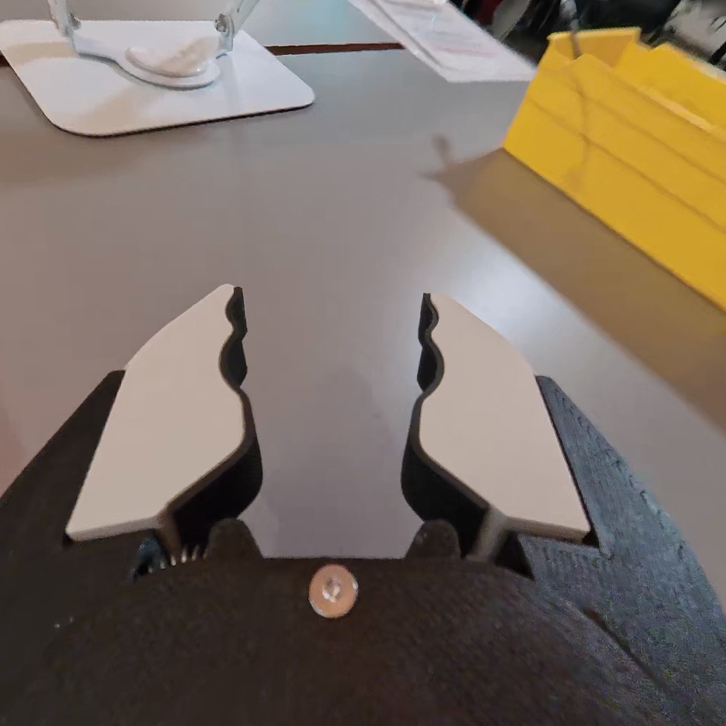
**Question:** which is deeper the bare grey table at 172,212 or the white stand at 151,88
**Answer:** The white stand

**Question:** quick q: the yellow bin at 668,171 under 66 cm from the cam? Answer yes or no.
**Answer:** Yes

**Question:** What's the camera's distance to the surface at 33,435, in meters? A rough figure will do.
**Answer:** Approx. 0.16 m

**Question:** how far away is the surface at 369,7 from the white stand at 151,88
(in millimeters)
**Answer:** Approx. 436 mm

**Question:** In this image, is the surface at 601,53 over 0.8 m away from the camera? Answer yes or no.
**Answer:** No

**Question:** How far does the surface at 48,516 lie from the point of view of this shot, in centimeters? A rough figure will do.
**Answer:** Approx. 6 cm

